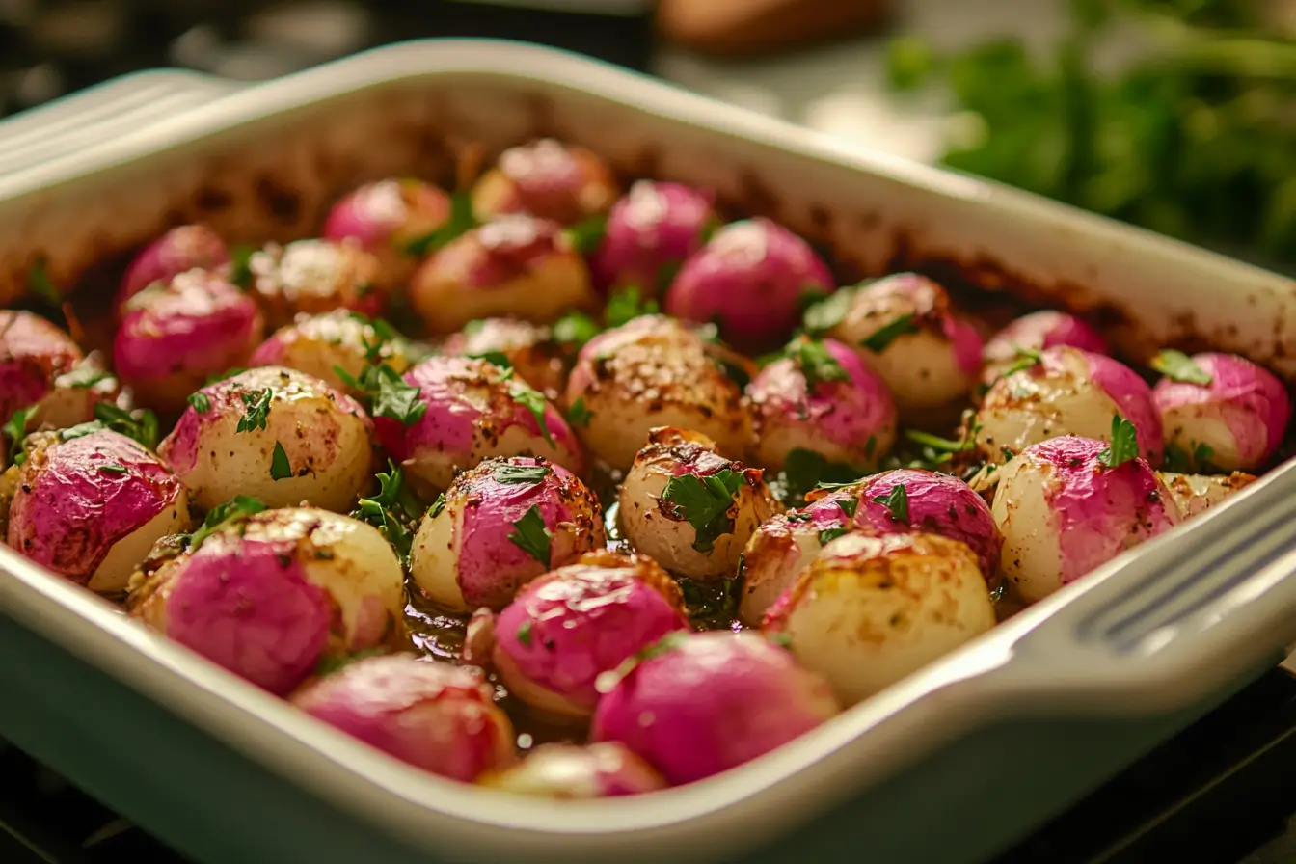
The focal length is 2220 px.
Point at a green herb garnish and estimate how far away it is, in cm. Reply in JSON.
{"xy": [703, 504], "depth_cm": 34.6}
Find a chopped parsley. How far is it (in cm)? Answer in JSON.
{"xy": [392, 510], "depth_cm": 36.7}
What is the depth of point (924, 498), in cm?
33.7
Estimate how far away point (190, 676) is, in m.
0.281
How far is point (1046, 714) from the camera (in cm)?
28.1
